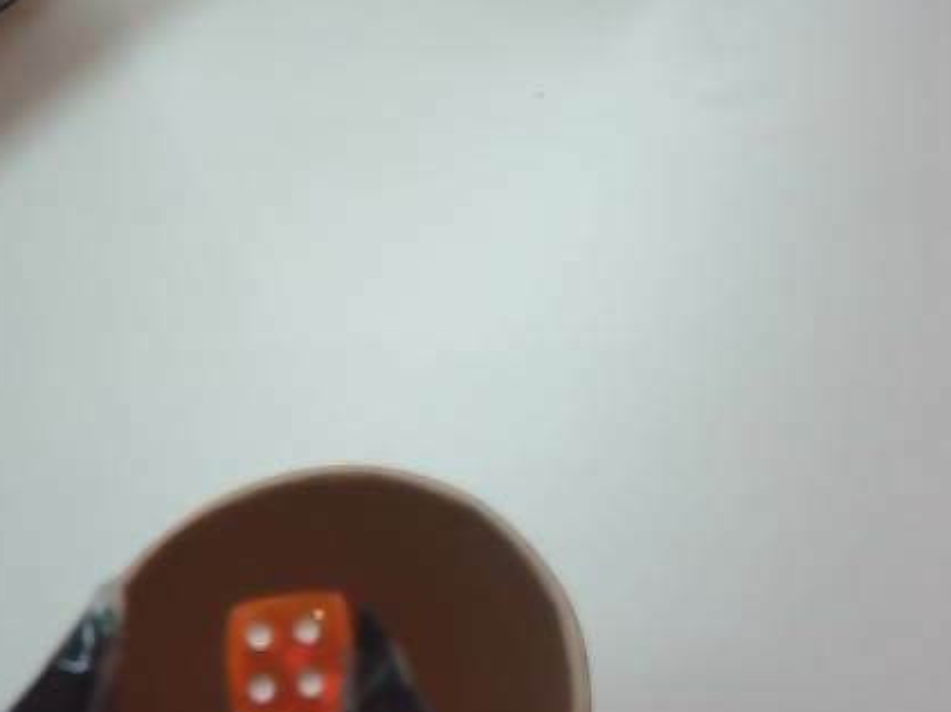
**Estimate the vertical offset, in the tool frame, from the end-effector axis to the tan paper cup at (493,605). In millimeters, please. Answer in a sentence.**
In the tool frame, the vertical correction needed to align with the tan paper cup at (493,605) is 45 millimeters down.

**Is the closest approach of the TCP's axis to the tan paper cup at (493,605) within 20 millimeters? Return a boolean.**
False

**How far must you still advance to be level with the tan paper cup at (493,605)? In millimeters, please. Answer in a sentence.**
For the fingertips to be even with the tan paper cup at (493,605), the arm must advance 46 millimeters.

